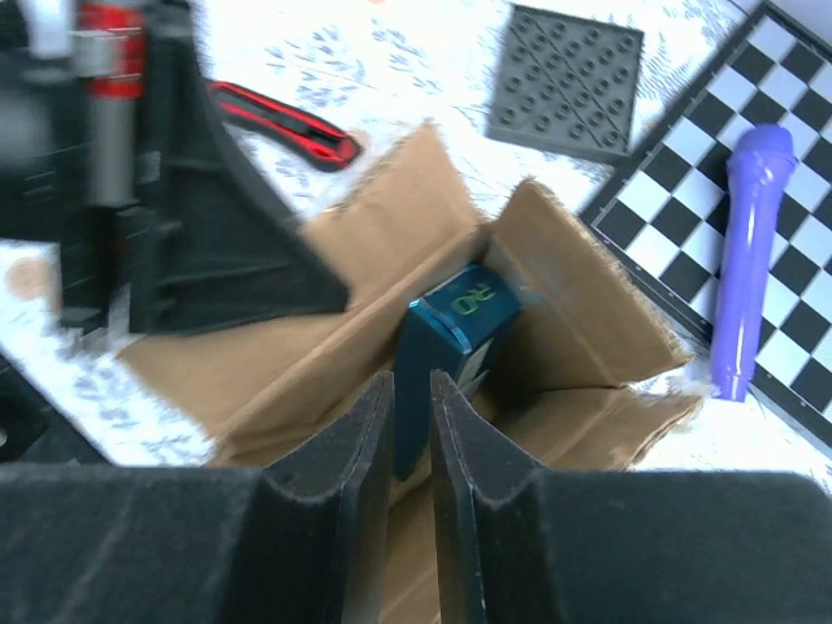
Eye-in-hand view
To get the purple stand at 761,165 out of the picture by the shortest sideways route, do I slide it left or right?
A. left
B. right

B

Suppose a robot drags the box at 261,384 a little to the right. Relative to the image, is that toward the centre or away from the centre?
A. away from the centre
B. toward the centre

B

